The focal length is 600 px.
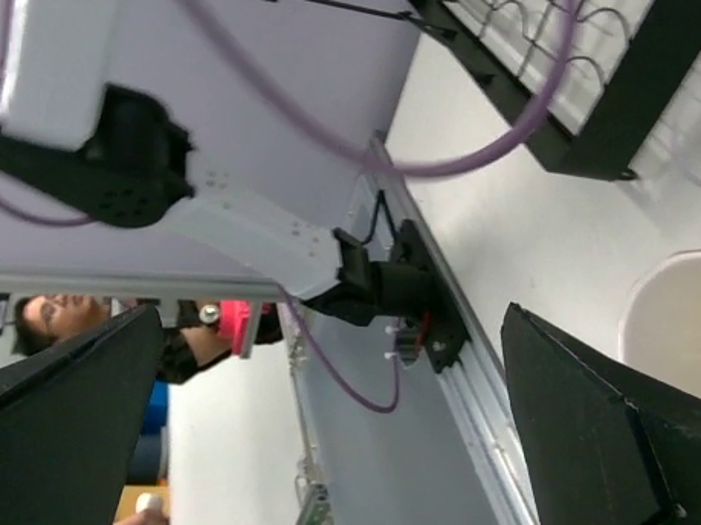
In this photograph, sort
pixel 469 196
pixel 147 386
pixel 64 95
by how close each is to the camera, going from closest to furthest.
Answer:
pixel 147 386 → pixel 64 95 → pixel 469 196

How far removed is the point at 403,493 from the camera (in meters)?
0.73

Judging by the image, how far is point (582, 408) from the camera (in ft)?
0.32

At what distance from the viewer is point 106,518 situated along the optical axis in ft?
0.39

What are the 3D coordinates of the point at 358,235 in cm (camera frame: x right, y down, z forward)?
(1.2, -4.2, 93.0)

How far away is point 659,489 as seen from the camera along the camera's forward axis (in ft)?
0.24

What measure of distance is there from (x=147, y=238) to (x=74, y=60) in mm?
586

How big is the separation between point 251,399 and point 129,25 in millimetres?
2284

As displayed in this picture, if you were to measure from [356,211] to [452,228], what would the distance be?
0.30 meters

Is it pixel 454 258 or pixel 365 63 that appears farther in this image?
pixel 365 63

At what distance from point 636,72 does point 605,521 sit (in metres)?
0.32

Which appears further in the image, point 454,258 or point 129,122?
point 454,258

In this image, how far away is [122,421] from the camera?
126 millimetres

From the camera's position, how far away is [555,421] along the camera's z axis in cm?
11.2

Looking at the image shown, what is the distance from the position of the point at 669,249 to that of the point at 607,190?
75mm

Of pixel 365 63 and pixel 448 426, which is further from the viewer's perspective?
pixel 365 63

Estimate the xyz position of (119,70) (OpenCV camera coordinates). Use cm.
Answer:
(-29.2, -24.3, 74.9)

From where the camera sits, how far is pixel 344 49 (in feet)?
2.62

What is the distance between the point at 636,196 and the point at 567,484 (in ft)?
1.17

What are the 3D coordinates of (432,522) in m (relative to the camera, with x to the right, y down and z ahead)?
(0.089, 0.282, 0.657)

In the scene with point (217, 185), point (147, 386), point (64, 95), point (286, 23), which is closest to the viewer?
point (147, 386)

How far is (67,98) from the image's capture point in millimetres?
373

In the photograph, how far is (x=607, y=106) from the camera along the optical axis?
353 mm
